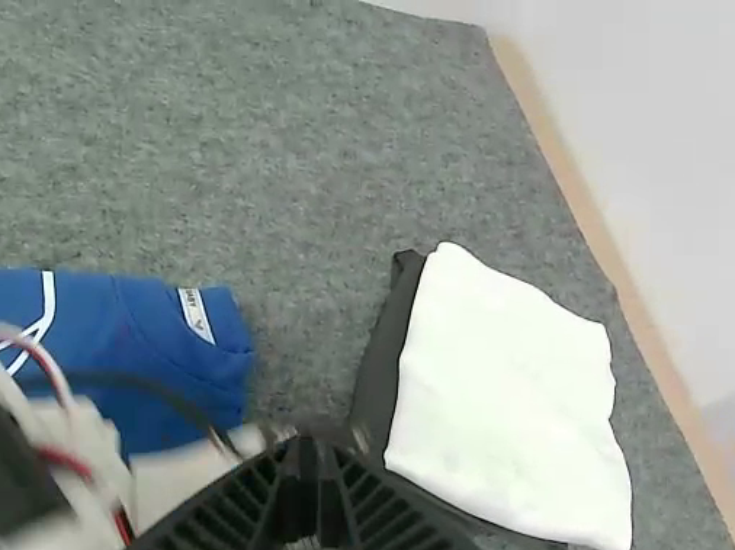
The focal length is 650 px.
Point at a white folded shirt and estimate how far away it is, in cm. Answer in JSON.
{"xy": [507, 398], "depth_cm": 39.1}
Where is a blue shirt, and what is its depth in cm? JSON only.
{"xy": [100, 357], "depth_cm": 31.8}
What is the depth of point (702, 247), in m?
0.508
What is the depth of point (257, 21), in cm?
51.6
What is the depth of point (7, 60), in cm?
40.7
